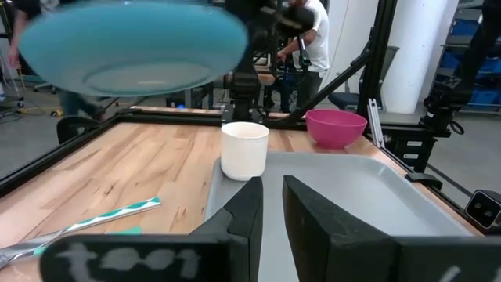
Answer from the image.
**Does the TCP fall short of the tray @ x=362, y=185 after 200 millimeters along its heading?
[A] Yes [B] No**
A

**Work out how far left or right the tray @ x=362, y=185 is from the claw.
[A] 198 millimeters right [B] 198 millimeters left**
A

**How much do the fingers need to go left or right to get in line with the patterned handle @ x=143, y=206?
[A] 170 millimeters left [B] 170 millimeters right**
A

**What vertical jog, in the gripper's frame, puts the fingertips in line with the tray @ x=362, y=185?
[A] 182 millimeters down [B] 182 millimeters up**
A

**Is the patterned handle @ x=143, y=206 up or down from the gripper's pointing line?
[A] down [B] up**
A

